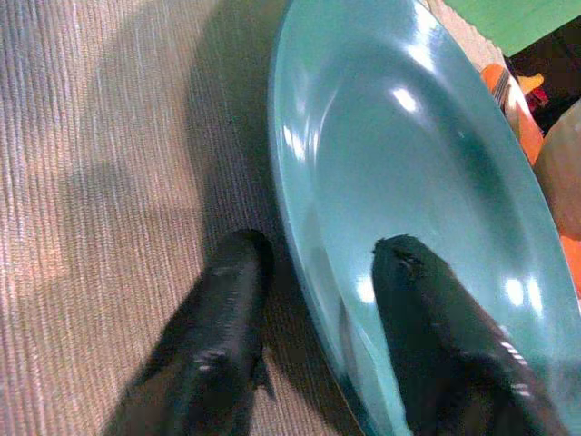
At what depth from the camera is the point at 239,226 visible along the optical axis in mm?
116

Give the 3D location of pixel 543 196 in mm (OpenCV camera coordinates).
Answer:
(157, -13, 230)

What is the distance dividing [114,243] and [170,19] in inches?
3.35

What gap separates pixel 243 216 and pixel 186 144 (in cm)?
2.9

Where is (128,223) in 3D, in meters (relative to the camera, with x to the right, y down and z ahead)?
(-0.043, 0.002, 0.096)

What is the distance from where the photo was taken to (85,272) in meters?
0.086

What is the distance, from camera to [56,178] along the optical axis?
0.293ft

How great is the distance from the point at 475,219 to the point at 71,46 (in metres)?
0.206

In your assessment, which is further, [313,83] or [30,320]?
[313,83]

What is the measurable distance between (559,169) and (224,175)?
29.9 cm

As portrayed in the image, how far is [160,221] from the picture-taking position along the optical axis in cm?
10.1

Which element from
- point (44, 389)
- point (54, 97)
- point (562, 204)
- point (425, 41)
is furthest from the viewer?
point (562, 204)

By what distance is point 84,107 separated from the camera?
0.100 metres

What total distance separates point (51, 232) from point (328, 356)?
70mm

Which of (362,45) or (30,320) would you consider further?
(362,45)

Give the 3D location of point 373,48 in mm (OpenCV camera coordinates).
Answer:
(37, -78, 170)

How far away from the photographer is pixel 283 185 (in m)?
0.094

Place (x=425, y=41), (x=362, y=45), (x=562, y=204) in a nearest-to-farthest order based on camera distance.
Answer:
(x=362, y=45) → (x=425, y=41) → (x=562, y=204)

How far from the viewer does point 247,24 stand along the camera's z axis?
152mm

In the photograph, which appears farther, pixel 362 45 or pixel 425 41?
pixel 425 41

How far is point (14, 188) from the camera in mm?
84

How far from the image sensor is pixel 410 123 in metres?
0.195

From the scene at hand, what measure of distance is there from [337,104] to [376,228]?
52 mm
